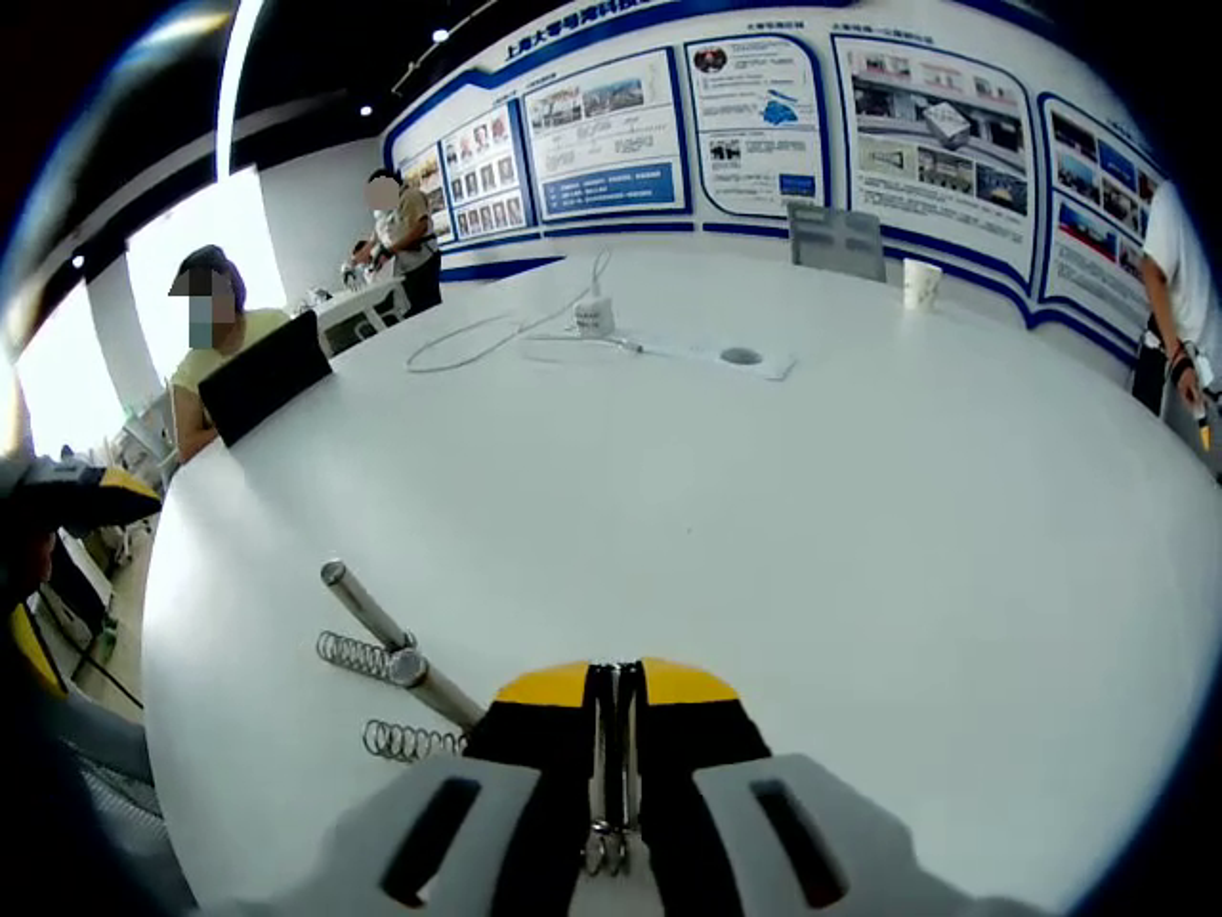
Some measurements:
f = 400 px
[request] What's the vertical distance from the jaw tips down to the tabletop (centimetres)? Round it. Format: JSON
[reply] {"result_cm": 2}
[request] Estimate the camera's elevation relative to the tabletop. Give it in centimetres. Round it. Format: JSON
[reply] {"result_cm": 15}
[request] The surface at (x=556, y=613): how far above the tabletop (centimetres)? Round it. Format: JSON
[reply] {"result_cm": 0}
